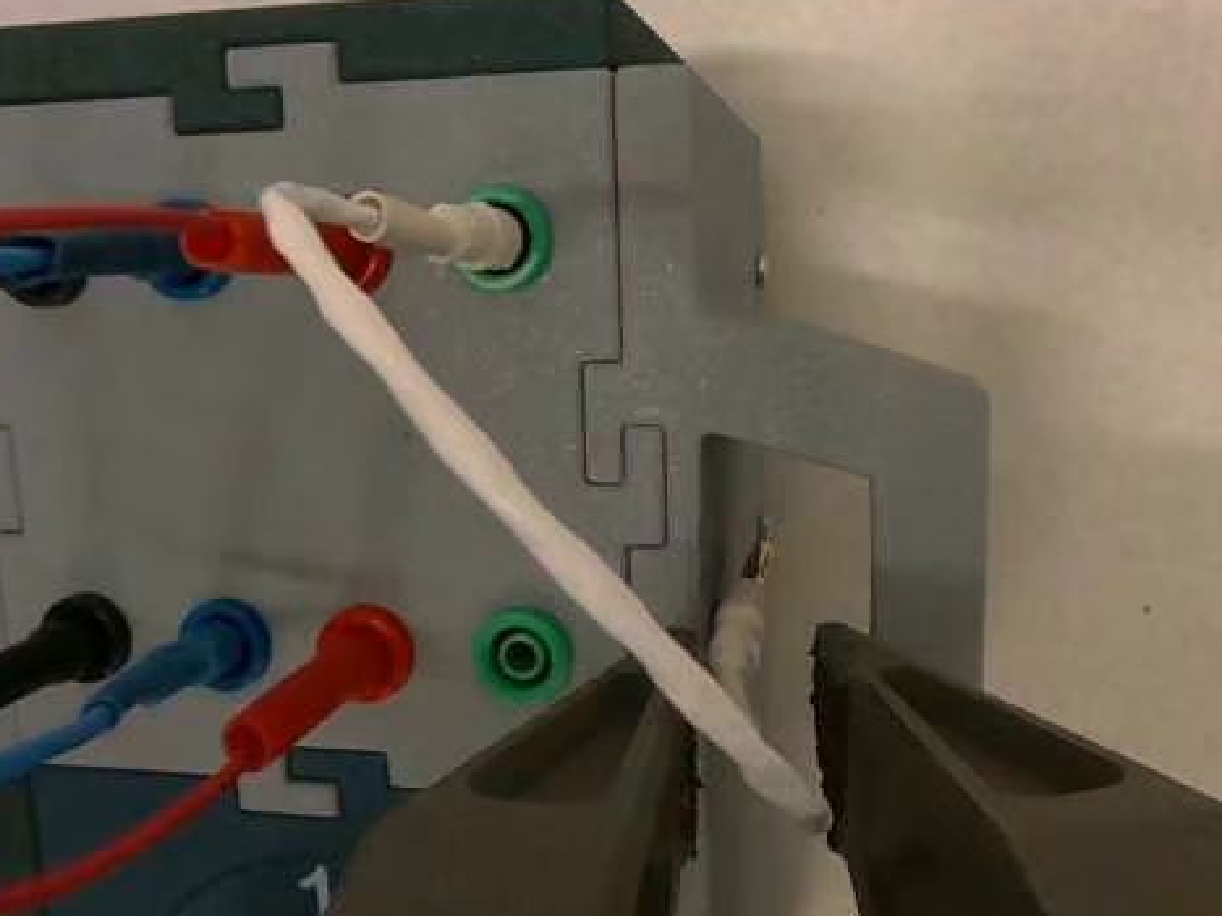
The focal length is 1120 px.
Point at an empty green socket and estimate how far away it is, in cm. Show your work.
Position in the image: (524, 652)
Edge pixels: (472, 655), (574, 655)
Size in pixels = 574 - 472 = 102 px
Actual size: about 1.4 cm
Depth = focal length * actual size / size in pixels = 1120 * 1.4 / 102 = 15.4 cm
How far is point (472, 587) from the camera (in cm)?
15.4
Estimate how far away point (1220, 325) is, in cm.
21.1
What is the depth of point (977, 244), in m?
0.217
